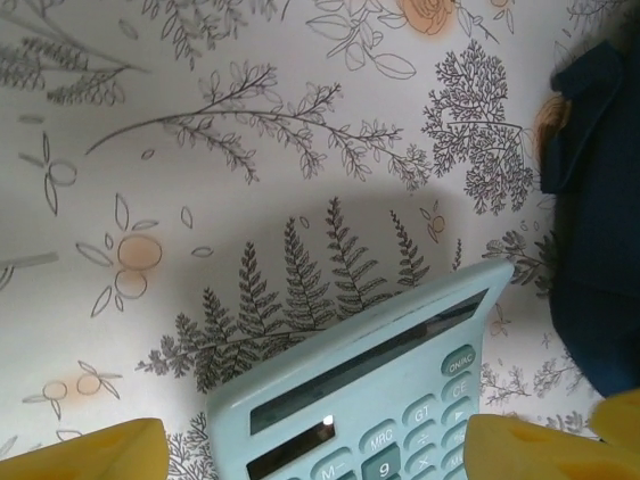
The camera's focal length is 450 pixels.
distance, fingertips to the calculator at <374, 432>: 0.079 m
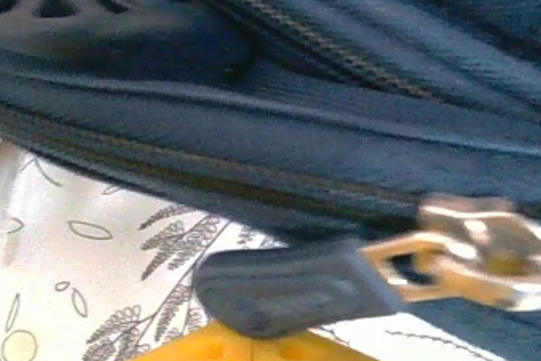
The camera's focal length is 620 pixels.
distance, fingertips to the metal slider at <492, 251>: 0.049 m
